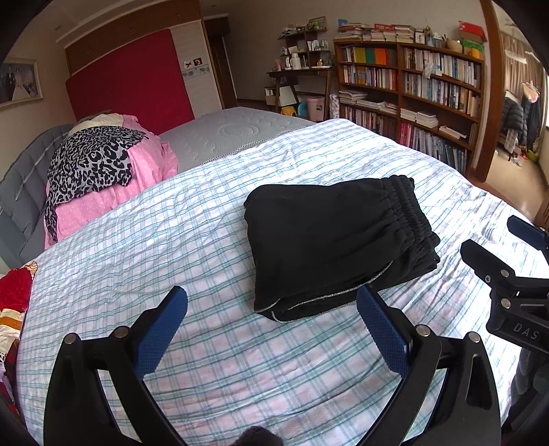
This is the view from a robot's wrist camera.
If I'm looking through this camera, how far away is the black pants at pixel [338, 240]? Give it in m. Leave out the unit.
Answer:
0.26
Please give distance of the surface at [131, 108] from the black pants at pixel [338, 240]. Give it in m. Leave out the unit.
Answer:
3.34
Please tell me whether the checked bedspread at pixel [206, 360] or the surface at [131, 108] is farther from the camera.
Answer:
surface at [131, 108]
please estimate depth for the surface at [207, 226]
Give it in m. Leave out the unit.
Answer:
0.41
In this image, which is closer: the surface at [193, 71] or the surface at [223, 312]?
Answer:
surface at [223, 312]
